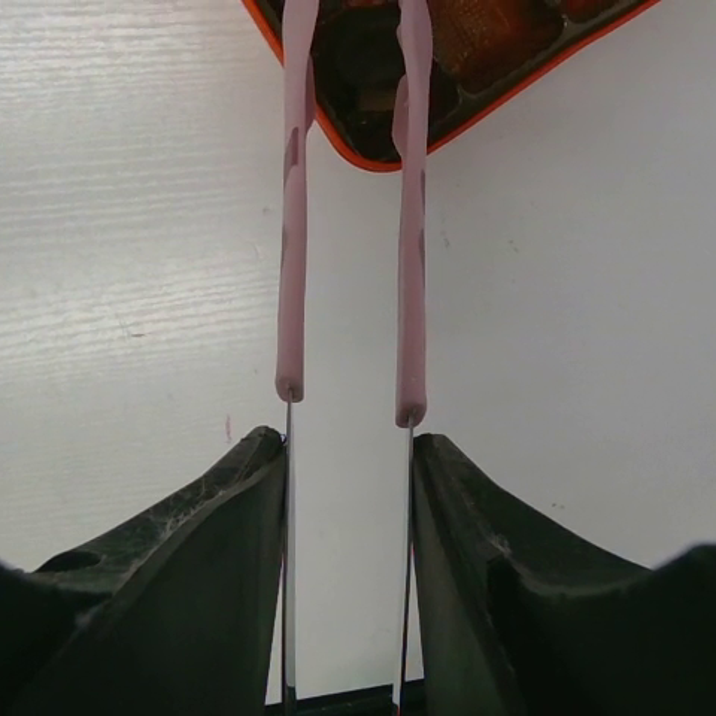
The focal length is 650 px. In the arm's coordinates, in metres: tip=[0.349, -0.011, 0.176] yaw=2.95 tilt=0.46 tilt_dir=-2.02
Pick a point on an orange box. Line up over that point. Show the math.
Orange box: pixel (501, 38)
Spot straight below the gripper: (307, 244)
Offset right in the image ≈ 0.069 m
Offset up in the image ≈ 0.087 m
Image right, in the arm's axes = (cos(yaw), sin(yaw)) = (cos(2.95), sin(2.95)) = (-0.982, 0.190)
Image up, in the arm's axes = (-sin(yaw), cos(yaw)) = (-0.190, -0.982)
Move = offset right * image right + offset up * image up = 0.069 * (-0.982, 0.190) + 0.087 * (-0.190, -0.982) = (-0.084, -0.072) m
New position = tip + move = (0.349, -0.011) + (-0.084, -0.072) = (0.265, -0.083) m
Length of the move = sqrt((-0.084)^2 + (-0.072)^2) = 0.111 m
Lined up to begin with (within 0.02 m)? 0.111 >= 0.02, so no
